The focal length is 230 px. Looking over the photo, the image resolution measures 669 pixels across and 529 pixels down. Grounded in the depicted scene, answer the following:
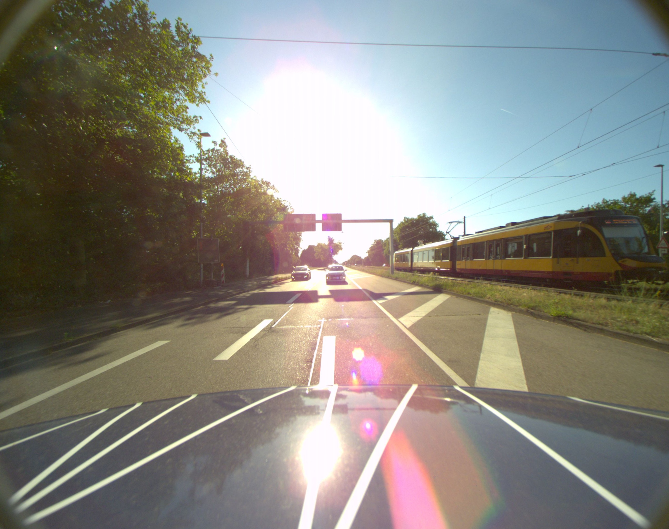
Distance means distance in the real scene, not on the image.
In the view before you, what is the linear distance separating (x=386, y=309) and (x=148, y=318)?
314 inches

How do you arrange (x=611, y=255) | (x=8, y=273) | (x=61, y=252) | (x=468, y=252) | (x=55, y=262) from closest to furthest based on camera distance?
(x=8, y=273) < (x=55, y=262) < (x=61, y=252) < (x=611, y=255) < (x=468, y=252)

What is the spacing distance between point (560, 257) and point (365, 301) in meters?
9.95

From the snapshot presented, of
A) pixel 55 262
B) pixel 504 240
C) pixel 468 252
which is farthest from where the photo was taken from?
pixel 468 252

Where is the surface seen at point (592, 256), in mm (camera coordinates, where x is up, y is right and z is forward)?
(439, 11024, 10103)

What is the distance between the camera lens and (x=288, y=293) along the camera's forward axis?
13768 millimetres

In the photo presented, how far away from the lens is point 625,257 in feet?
30.2

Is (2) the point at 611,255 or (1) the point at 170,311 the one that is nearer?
(1) the point at 170,311

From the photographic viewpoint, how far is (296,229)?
26.3 metres

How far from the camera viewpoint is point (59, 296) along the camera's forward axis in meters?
8.46

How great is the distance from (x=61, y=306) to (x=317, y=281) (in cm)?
1628

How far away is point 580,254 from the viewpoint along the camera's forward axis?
34.8 feet

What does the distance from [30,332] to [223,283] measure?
10387 millimetres

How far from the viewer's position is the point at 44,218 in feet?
23.7

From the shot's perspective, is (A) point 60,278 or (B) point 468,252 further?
(B) point 468,252

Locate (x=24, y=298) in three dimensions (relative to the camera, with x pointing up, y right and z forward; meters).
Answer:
(-1.01, -9.93, 7.50)

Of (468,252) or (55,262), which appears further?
(468,252)

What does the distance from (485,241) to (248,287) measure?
1751 cm

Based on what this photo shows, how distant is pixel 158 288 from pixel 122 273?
162 centimetres

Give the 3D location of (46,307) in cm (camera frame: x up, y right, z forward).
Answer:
(-144, -1028, 835)

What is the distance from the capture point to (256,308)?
371 inches

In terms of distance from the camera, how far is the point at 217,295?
12858mm

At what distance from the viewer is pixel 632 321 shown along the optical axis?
17.0 feet
